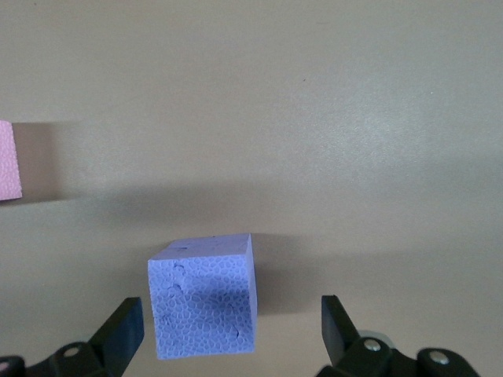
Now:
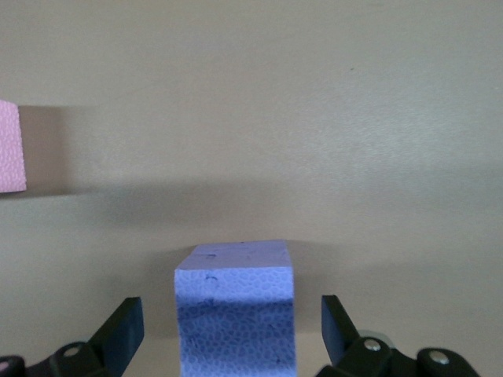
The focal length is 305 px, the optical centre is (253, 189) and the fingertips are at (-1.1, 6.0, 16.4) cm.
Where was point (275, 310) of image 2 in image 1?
[233, 291]
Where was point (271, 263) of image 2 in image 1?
[230, 252]
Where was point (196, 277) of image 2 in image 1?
[166, 266]
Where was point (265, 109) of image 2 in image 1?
[229, 118]
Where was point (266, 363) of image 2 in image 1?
[228, 336]
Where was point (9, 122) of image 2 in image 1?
[5, 138]
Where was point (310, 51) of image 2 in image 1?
[266, 66]
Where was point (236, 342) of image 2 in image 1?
[201, 319]
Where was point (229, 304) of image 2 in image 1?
[194, 288]
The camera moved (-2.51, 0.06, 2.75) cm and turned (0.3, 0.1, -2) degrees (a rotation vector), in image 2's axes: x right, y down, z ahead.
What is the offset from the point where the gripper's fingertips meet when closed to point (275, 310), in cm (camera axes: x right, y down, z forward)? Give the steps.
Same point in image 1: (233, 291)
Lens distortion: small
With the camera's turn undone = (233, 291) rotated by (-0.3, -0.1, 2) degrees = (229, 292)
Shift in x = 229 - 275 = -46 px
Pixels from centre = 229 - 253 = -24 px
Depth = (focal length * move right - pixels from centre * move ahead) / shift = (305 * (-2.51) - (-24) * 2.75) / (-46) = (-765.55 - (-66)) / (-46) = -699.55 / (-46) = 15.2 cm
Right of the camera = (x - centre x) * depth / focal length = (275 - 253) * 15.2 / 305 = 1.1 cm
Down from the camera = (y - centre y) * depth / focal length = (310 - 189) * 15.2 / 305 = 6.0 cm
From the fingertips = (right, down, depth) - fingertips = (1.1, 6.0, 15.2) - (-1.1, 6.0, 16.4) = (2.2, 0.0, -1.2) cm
Between the fingers? maybe
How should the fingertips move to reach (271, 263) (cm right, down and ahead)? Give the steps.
Same point in image 1: (230, 252)
Lens distortion: small
With the camera's turn undone = (230, 252) rotated by (-0.3, -0.1, 2) degrees = (227, 253)
Shift in x = 227 - 271 = -44 px
Pixels from centre = 227 - 253 = -26 px
Depth = (focal length * move right - pixels from centre * move ahead) / shift = (305 * (-2.51) - (-26) * 2.75) / (-44) = (-765.55 - (-71.5)) / (-44) = -694.05 / (-44) = 15.8 cm
Right of the camera = (x - centre x) * depth / focal length = (271 - 253) * 15.8 / 305 = 0.9 cm
Down from the camera = (y - centre y) * depth / focal length = (263 - 189) * 15.8 / 305 = 3.8 cm
From the fingertips = (right, down, depth) - fingertips = (0.9, 3.8, 15.8) - (-1.1, 6.0, 16.4) = (2.0, -2.2, -0.6) cm
Between the fingers? no
